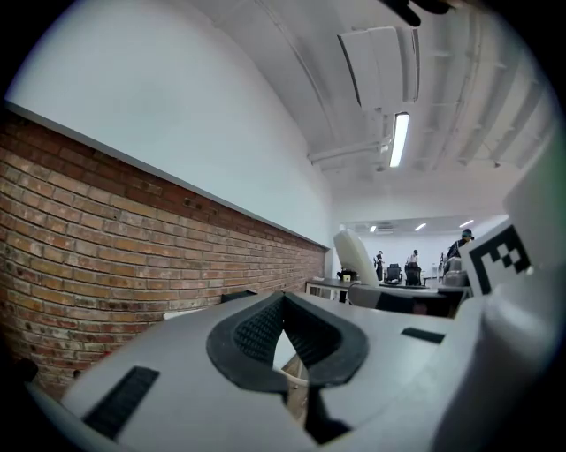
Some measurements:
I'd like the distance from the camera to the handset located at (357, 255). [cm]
around 15.9 cm

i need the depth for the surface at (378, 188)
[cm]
around 312.3 cm

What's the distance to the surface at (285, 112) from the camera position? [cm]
around 154.7 cm

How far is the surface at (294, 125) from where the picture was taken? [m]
around 1.807 m

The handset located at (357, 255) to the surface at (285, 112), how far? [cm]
around 215.3 cm

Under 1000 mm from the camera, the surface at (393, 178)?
no

